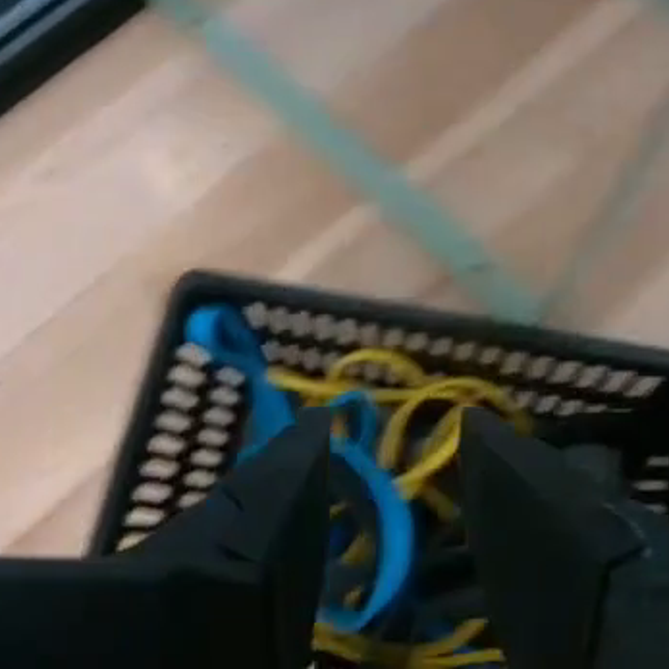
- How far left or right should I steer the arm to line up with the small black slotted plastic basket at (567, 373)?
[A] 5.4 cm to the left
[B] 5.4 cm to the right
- B
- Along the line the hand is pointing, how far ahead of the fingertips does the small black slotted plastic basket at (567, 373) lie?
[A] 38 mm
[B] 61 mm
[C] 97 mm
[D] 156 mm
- B
